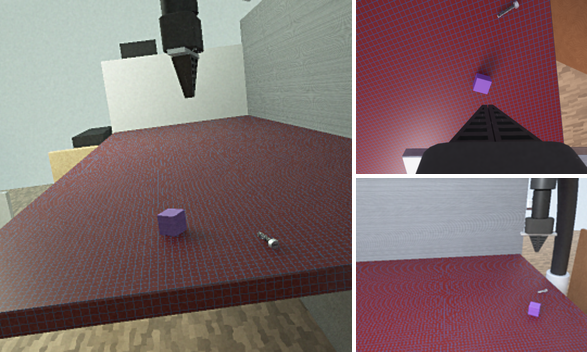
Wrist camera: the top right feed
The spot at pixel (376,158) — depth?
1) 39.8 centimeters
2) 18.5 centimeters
1) 39.8 centimeters
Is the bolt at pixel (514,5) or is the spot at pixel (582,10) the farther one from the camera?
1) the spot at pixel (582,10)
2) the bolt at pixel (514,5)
1) the spot at pixel (582,10)
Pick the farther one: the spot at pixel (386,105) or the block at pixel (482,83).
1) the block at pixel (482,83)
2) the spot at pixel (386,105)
2) the spot at pixel (386,105)
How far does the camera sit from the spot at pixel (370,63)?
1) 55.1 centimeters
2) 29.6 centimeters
2) 29.6 centimeters
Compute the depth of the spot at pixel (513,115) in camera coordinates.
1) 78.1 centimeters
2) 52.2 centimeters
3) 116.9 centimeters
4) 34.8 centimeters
4) 34.8 centimeters
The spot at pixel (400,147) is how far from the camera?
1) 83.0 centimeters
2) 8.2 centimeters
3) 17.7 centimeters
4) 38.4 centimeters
4) 38.4 centimeters
